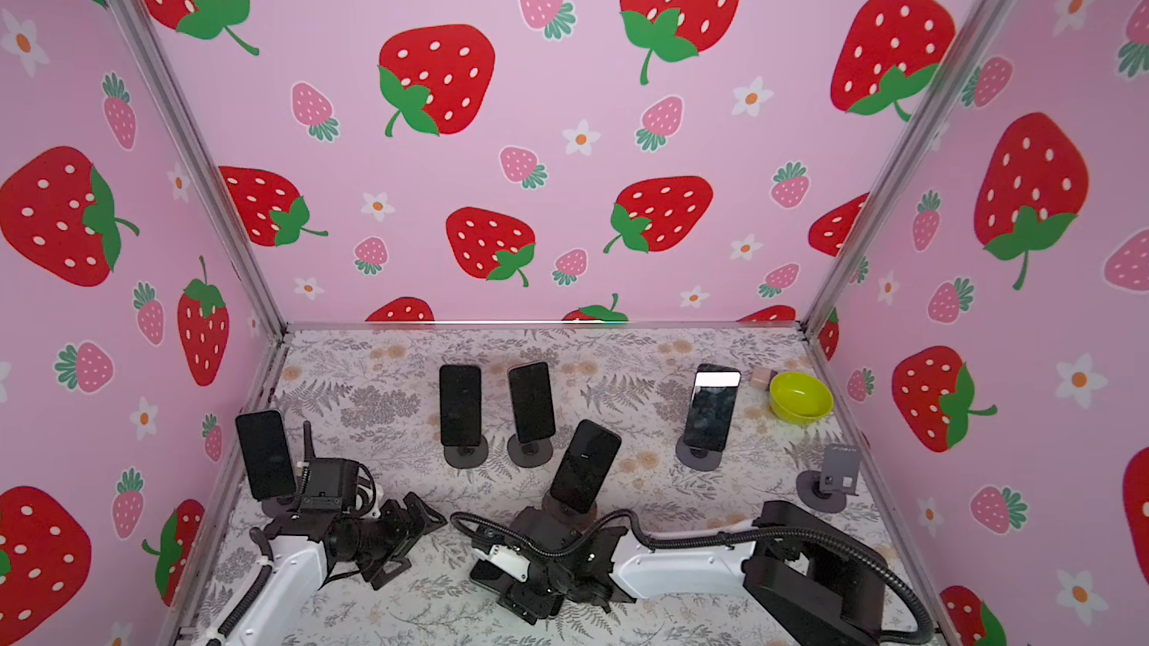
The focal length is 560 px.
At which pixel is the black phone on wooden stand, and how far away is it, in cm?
(578, 476), 102.2 cm
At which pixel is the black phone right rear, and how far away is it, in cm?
(714, 393), 96.2 cm
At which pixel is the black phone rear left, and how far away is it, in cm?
(461, 397), 95.2 cm
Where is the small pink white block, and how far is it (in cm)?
(760, 376), 112.0 cm
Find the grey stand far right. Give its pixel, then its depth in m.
(839, 476), 0.926 m
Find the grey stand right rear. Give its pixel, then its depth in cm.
(700, 460), 102.2 cm
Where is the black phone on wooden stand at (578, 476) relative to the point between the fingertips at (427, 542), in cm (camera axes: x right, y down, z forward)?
24.8, -7.1, 17.0
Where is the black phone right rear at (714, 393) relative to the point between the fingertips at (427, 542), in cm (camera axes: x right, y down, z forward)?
47.3, -22.4, 11.1
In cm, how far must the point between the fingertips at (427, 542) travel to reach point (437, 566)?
7.1
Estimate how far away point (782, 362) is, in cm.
118.2
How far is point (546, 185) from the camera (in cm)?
102.1
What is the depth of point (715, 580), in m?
0.525
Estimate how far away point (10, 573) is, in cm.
61.6
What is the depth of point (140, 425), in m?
0.824
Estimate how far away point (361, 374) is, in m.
1.155
